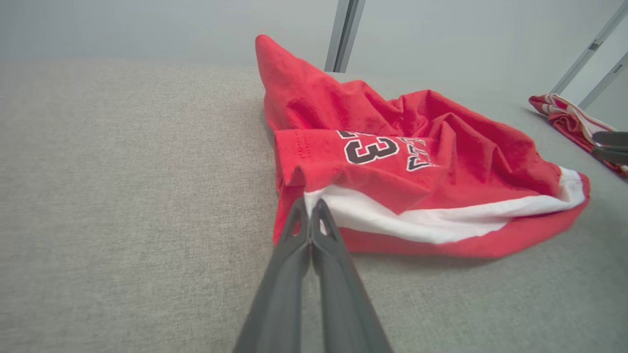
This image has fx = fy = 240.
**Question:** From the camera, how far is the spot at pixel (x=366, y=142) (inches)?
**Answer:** 5.4 in

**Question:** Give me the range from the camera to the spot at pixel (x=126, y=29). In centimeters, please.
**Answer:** 47.3 cm

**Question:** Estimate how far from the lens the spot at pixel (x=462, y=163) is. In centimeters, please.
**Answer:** 19.7 cm

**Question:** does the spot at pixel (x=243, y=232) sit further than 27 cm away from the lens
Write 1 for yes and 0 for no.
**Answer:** 0

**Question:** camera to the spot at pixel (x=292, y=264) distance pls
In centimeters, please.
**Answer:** 7.0 cm

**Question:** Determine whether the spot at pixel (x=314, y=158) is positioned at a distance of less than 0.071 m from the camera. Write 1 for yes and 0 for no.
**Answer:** 0

